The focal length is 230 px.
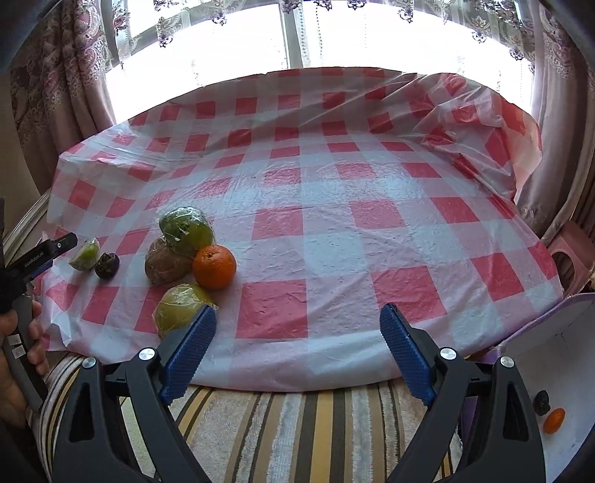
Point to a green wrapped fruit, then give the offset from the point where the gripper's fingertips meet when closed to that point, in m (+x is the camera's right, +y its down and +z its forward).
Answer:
[185, 232], offset (-0.105, -0.049, 0.063)

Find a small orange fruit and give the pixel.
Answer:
(555, 420)

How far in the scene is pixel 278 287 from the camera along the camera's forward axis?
0.640ft

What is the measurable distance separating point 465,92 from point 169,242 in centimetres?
50.2

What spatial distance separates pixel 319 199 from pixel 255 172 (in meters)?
0.143

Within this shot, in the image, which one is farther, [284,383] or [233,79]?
[233,79]

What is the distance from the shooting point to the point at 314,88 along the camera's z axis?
1.602ft

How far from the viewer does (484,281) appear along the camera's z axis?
16.5cm

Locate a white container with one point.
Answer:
(564, 370)

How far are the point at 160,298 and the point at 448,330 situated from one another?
10.37 inches

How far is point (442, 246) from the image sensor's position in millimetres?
203

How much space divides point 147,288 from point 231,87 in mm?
539

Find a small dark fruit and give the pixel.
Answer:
[542,402]

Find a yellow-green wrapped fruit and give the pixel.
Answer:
[179, 310]

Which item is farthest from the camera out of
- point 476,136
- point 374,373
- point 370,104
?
point 370,104

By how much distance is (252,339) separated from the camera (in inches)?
6.33

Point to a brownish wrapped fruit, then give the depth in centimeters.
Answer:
(167, 266), 20.1 centimeters

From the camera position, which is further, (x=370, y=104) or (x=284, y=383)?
(x=370, y=104)

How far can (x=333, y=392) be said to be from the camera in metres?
0.133

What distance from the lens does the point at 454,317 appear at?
0.488 ft

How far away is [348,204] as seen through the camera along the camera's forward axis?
10.60 inches

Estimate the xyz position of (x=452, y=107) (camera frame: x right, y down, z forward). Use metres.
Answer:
(0.276, -0.251, 0.286)

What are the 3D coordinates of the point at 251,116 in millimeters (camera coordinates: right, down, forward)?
(-117, -324, 498)
